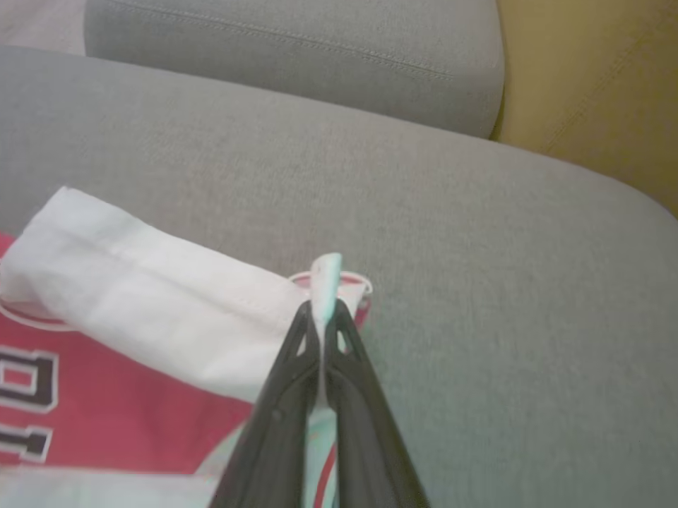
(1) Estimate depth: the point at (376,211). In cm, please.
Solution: Around 24.6 centimeters
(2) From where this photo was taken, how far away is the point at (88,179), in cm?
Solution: Around 21.7 centimeters
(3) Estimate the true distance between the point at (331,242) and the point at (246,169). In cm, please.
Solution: Around 8.3 centimeters
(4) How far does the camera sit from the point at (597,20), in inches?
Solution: Around 14.4 inches
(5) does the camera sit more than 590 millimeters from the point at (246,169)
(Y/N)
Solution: N
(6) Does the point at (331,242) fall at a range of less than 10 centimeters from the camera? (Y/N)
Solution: N
